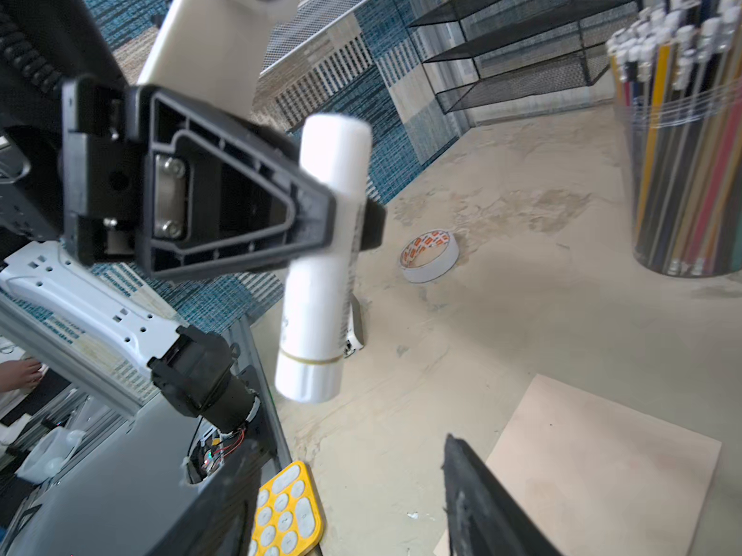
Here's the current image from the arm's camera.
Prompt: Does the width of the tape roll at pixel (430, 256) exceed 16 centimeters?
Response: No.

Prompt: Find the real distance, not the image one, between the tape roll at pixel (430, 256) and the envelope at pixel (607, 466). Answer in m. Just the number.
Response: 0.326

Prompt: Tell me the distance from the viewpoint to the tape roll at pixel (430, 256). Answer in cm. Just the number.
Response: 49.9

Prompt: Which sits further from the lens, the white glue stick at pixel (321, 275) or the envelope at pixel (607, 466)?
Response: envelope

